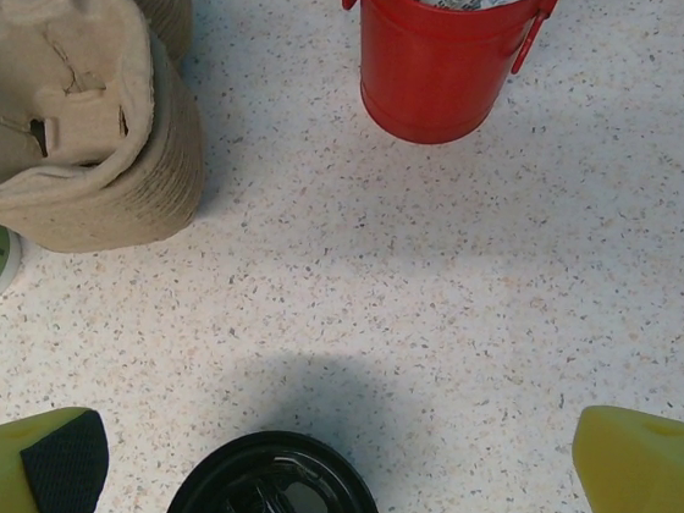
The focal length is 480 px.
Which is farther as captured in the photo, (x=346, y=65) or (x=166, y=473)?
(x=346, y=65)

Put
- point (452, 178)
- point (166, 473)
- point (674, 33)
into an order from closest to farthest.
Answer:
point (166, 473) < point (452, 178) < point (674, 33)

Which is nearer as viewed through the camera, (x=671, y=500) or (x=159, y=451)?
(x=671, y=500)

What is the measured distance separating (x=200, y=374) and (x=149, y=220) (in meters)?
0.10

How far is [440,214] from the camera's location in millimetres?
302

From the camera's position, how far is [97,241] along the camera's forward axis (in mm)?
240

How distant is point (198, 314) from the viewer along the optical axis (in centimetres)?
28.8

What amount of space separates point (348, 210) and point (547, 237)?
0.12 metres

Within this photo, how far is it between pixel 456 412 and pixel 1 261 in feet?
0.93

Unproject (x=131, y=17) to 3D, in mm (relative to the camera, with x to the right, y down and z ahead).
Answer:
(-94, -106, 208)

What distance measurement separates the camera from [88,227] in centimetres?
22.5

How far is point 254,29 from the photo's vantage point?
346 millimetres

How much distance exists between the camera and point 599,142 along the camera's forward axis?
12.28 inches

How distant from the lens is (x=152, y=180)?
0.21 m

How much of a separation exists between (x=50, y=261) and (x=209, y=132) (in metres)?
0.13

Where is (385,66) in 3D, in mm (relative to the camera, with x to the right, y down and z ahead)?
(24, -104, 262)

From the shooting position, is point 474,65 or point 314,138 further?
point 314,138

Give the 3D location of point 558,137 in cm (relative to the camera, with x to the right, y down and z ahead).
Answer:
(14.2, -7.8, 31.4)

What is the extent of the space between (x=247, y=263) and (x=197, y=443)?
0.11 m

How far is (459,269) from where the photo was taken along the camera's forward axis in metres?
0.29

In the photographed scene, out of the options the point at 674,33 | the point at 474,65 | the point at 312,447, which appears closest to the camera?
the point at 312,447

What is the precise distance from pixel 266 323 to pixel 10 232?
0.17 meters

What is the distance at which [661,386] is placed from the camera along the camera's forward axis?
0.27 meters
